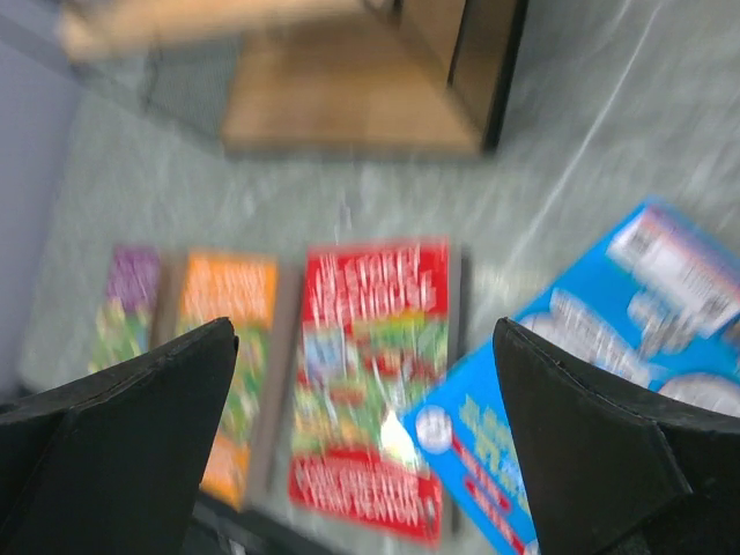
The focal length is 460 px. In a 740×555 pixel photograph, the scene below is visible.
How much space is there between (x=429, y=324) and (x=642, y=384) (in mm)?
129

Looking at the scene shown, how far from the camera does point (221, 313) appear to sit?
408mm

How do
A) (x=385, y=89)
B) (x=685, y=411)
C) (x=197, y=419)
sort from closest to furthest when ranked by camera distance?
(x=685, y=411) → (x=197, y=419) → (x=385, y=89)

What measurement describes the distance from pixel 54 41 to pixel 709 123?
2.654 feet

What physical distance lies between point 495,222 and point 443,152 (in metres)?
0.072

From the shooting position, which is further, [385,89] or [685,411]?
[385,89]

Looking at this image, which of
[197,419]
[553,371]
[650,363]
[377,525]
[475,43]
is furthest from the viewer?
[377,525]

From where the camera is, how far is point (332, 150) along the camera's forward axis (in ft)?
1.330

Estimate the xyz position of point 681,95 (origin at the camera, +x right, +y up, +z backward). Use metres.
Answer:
(0.186, 0.110, -0.276)

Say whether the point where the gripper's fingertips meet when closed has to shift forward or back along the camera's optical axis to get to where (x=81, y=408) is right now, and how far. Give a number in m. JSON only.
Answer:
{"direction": "back", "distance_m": 0.072}

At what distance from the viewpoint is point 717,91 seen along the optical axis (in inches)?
10.51

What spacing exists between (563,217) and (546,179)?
0.030 m

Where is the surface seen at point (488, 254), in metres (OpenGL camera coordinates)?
(0.077, 0.014, -0.319)

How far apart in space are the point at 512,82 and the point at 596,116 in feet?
0.219

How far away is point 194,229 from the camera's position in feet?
1.584

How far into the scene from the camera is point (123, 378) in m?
0.093

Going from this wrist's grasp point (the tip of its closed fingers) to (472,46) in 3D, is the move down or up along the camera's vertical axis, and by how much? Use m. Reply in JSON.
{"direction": "up", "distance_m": 0.154}

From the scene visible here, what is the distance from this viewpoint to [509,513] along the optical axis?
0.836 ft

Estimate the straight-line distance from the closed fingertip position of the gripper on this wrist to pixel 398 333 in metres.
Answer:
0.175

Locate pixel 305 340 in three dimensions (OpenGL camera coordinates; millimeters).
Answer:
(-59, -53, -365)

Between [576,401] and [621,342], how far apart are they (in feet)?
0.606

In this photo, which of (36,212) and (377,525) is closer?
(377,525)

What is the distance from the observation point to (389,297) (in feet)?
1.081

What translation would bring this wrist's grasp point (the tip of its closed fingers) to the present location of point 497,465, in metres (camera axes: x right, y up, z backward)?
(0.074, -0.091, -0.110)

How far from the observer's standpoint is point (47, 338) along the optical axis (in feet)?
1.962

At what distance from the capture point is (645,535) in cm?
6.8

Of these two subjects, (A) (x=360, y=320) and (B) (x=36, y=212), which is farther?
(B) (x=36, y=212)
